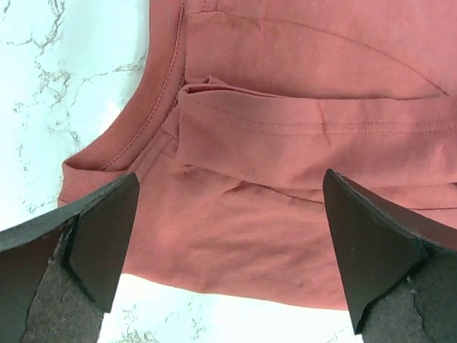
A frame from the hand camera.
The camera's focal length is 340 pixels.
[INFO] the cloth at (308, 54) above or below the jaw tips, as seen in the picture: above
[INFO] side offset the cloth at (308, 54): 49 millimetres right
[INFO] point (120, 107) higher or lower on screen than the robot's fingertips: higher
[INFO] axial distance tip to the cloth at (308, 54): 92 millimetres
